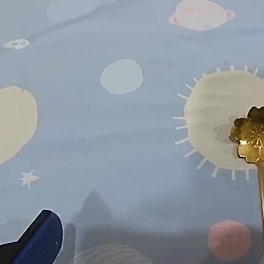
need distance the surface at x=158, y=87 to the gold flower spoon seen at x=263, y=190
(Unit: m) 0.080 m
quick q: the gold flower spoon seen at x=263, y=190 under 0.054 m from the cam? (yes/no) no
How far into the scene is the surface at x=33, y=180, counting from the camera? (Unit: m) 0.153 m
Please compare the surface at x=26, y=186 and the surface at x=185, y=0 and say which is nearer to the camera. the surface at x=26, y=186
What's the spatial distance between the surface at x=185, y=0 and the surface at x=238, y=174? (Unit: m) 0.134 m
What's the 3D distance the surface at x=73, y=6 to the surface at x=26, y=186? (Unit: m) 0.139 m
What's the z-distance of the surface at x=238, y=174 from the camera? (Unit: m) 0.139 m
